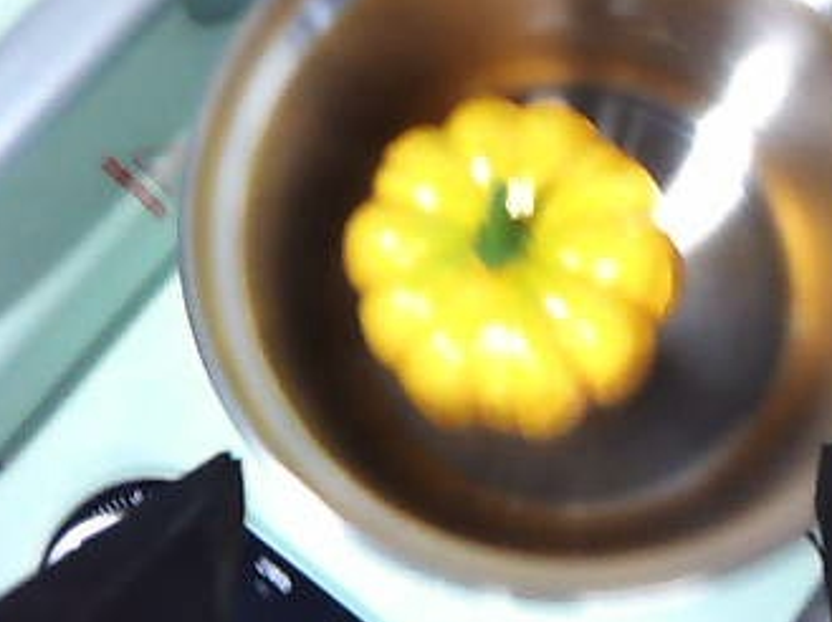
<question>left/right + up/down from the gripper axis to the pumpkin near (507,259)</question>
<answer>5 mm left, 28 mm down</answer>
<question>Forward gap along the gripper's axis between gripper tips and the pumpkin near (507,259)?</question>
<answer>about 127 mm</answer>
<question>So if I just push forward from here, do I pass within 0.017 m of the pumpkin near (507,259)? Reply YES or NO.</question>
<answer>NO</answer>
